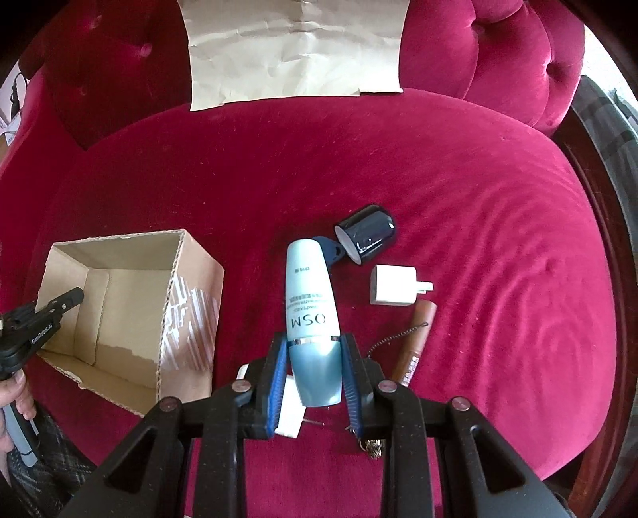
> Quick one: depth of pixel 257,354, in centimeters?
18.0 centimeters
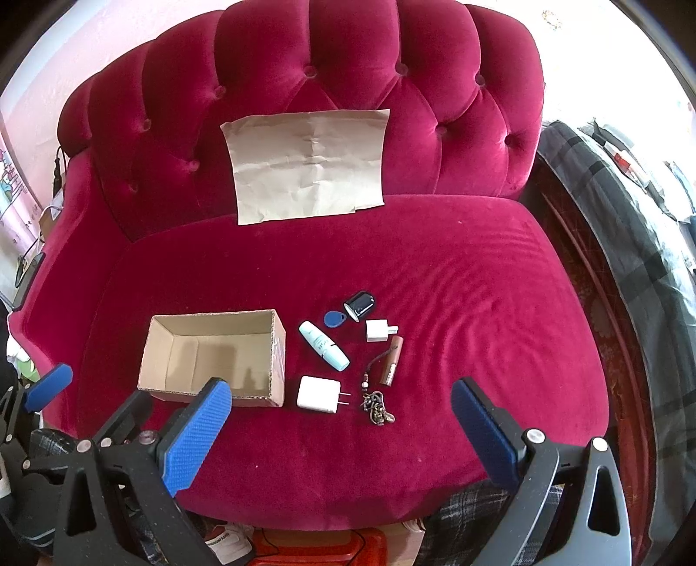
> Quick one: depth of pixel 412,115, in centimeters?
42.6 centimeters
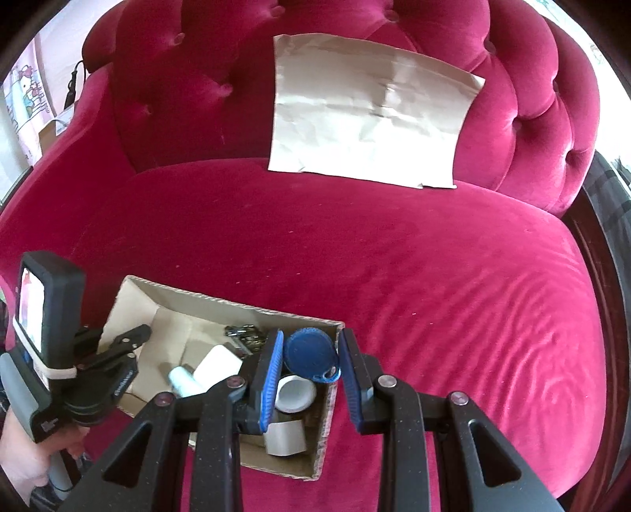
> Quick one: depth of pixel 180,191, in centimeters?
35.1 centimeters
